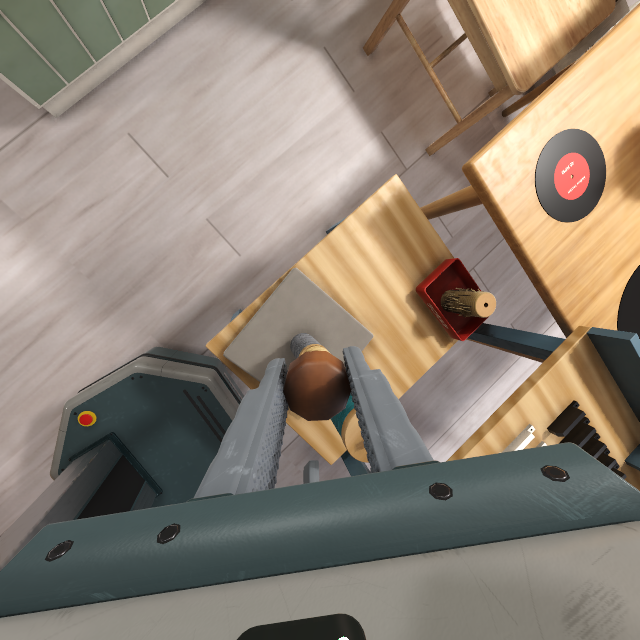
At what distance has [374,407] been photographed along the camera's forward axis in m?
0.120

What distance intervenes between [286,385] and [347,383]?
0.034 m

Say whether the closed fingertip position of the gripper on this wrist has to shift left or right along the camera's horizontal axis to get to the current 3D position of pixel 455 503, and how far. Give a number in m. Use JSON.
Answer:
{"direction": "right", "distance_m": 0.029}

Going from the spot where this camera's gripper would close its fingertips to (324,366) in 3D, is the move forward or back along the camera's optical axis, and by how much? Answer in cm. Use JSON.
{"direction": "back", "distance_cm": 3.8}

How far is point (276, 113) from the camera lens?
114.4 centimetres

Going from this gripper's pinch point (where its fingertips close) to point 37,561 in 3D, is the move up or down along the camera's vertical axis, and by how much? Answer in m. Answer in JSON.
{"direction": "down", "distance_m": 0.017}

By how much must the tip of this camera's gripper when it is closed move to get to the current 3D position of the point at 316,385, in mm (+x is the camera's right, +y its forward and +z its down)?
(0, -40, 2)

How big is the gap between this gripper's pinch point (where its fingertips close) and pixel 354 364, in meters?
0.043

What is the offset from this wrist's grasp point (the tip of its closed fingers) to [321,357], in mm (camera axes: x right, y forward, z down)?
(3, -33, -12)

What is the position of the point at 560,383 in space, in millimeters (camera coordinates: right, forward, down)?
(466, 588, 123)

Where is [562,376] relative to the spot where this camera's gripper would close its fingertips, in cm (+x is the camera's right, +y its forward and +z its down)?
(47.1, 38.2, 7.6)

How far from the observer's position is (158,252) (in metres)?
1.117

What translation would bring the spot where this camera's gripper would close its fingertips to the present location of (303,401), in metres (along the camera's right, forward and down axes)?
(-0.007, -0.038, 0.012)

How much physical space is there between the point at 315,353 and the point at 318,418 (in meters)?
0.037

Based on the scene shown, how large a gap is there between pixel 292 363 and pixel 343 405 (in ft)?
0.126

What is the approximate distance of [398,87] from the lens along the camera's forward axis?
4.048 ft

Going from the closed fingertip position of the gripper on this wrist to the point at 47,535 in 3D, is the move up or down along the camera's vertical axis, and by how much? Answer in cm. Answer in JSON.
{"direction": "down", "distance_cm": 1.6}

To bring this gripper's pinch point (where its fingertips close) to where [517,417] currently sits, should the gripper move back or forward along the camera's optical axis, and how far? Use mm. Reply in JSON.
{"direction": "forward", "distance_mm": 370}

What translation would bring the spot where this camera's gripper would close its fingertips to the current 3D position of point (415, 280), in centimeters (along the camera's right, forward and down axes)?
(24.2, 55.8, -13.3)

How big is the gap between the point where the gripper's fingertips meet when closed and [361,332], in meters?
0.521
